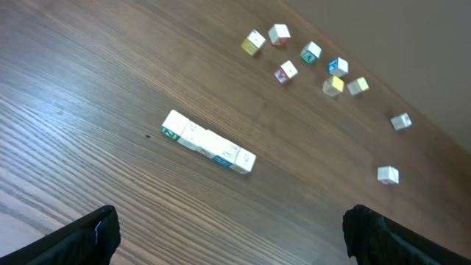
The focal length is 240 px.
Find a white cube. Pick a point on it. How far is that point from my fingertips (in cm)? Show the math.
Where the fingertips would meet: pixel (234, 217), depth ≈ 9.5 cm
White cube: pixel (388, 173), depth ≈ 52.0 cm
Ahead = object depth - fingertip depth = 52.0 - 9.5 = 42.5 cm
Right of the fingertips ≈ 33.4 cm
Down from the fingertips ≈ 5.4 cm
Straight-line distance = sqrt(ahead^2 + right^2 + down^2) = sqrt(42.5^2 + 33.4^2 + 5.4^2) = 54.3 cm
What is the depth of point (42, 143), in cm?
29.7
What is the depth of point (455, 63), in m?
0.542
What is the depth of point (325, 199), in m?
0.457
